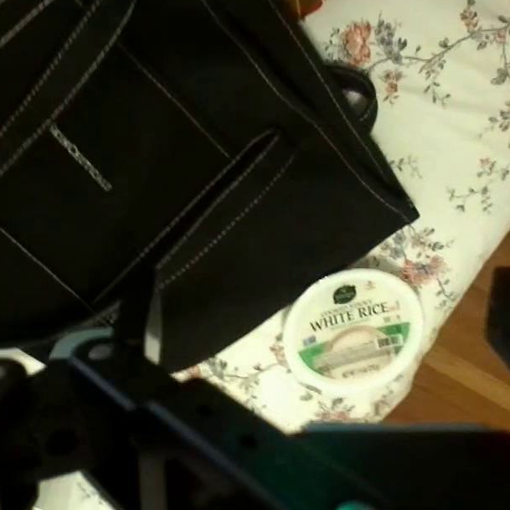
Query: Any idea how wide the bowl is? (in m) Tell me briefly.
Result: That'd be about 0.135 metres.
